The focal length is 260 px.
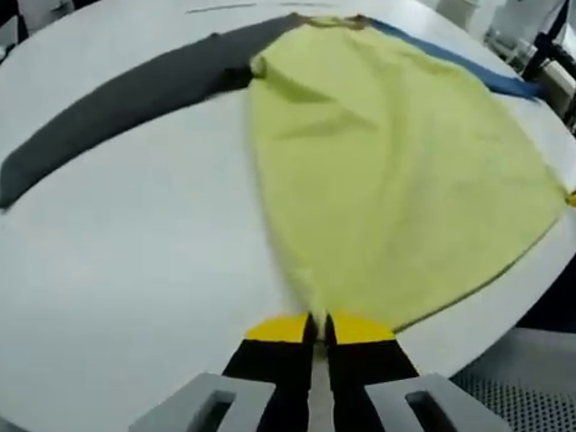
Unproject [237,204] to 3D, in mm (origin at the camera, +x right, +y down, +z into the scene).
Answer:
(-30, -7, 157)

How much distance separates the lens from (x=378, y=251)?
0.139m

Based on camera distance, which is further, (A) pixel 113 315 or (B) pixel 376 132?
(B) pixel 376 132

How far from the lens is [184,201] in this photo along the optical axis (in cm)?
15.6

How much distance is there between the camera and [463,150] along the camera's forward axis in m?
0.198

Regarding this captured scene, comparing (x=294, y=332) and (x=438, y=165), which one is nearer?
(x=294, y=332)

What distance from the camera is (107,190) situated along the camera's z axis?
156 mm

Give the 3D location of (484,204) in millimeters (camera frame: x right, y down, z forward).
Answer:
(156, -8, 168)

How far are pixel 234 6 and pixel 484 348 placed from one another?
57.9cm

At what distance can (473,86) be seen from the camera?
0.861 ft

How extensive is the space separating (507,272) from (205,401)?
20.1cm

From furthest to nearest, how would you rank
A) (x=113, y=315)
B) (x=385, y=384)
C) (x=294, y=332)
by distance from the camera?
(x=113, y=315)
(x=294, y=332)
(x=385, y=384)

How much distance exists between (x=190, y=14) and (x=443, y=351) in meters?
0.558

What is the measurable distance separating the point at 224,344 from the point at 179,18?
488 mm

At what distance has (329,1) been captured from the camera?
0.419 metres

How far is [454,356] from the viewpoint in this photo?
0.114 meters

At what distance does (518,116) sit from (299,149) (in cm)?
36.8

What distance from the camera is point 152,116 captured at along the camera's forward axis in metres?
0.193

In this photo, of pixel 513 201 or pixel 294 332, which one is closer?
pixel 294 332

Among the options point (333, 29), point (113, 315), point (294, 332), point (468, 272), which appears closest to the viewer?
point (294, 332)

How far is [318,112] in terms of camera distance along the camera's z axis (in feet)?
0.648

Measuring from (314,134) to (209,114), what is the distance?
8.8 centimetres

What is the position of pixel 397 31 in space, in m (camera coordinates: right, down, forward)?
(0.182, -0.320, 0.346)
